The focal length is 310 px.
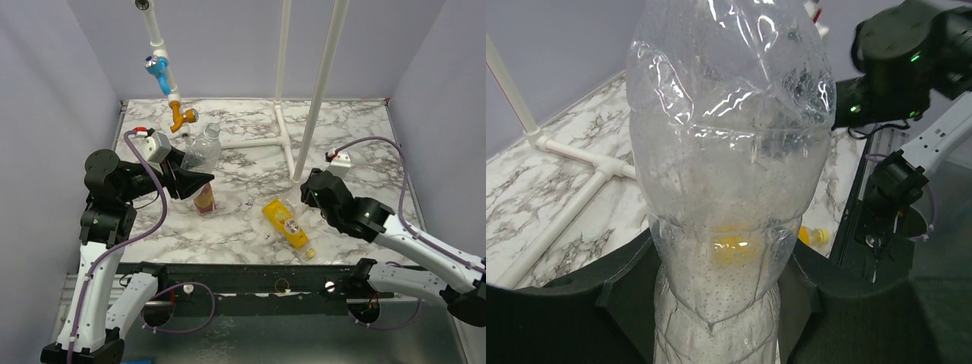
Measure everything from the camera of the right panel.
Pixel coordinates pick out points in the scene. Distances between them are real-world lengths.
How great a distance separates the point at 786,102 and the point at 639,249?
0.067m

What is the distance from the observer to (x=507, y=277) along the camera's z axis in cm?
47.0

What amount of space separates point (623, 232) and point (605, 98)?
1.407 ft

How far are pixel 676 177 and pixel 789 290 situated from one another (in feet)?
0.147

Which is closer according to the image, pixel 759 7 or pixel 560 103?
pixel 759 7

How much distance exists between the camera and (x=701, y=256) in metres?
0.086

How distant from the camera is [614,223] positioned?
22.71 inches

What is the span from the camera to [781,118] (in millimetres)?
77

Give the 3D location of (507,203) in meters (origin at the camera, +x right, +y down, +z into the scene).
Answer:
(-0.422, 0.041, 0.585)

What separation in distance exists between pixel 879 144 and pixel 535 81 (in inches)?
33.35

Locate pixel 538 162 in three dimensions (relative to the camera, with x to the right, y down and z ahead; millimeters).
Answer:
(-408, -41, 658)

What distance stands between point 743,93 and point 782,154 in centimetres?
1.8

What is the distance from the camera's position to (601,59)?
0.842 metres

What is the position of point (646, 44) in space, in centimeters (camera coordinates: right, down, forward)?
(-2.2, -3.7, 8.2)

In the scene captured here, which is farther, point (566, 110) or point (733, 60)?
point (566, 110)

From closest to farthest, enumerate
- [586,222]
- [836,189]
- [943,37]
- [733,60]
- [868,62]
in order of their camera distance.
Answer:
[733,60], [868,62], [943,37], [586,222], [836,189]

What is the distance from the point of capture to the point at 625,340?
79mm

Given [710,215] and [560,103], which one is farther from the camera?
[560,103]

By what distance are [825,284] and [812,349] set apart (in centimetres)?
1.5

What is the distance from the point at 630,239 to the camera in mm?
558

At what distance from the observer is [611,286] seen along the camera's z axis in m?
0.071

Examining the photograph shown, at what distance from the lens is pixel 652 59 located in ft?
0.264

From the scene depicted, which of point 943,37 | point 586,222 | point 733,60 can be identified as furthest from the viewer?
point 586,222
